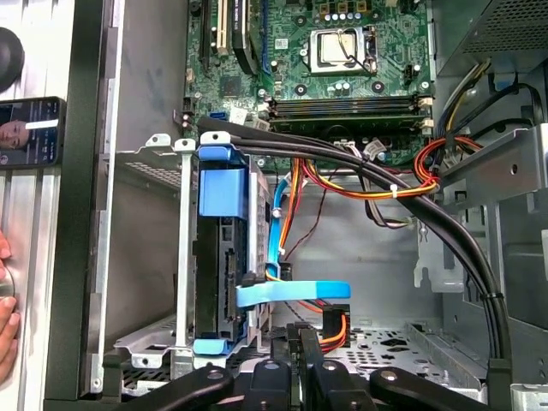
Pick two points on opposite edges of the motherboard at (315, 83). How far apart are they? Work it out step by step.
Real span: about 24.1 cm
Edge pixels: (186, 83), (430, 83)
Span in the image = 430 - 186 = 244 px
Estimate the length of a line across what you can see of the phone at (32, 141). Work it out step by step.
Real span: about 7.8 cm
Edge pixels: (32, 98), (32, 167)
Span in the image = 167 - 98 = 69 px
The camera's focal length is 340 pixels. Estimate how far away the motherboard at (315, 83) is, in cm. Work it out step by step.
Depth = focal length * real span / span in the image = 340 * 24.1 / 244 = 33.6 cm
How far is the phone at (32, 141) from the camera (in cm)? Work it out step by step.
Depth = focal length * real span / span in the image = 340 * 7.8 / 69 = 38.4 cm
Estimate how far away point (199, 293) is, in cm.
18.6
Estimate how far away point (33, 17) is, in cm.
40.2
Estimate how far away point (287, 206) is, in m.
0.32
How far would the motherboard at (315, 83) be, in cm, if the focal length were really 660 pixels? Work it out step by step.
Depth = focal length * real span / span in the image = 660 * 24.1 / 244 = 65.2 cm
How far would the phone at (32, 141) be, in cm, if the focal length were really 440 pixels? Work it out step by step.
Depth = focal length * real span / span in the image = 440 * 7.8 / 69 = 49.7 cm
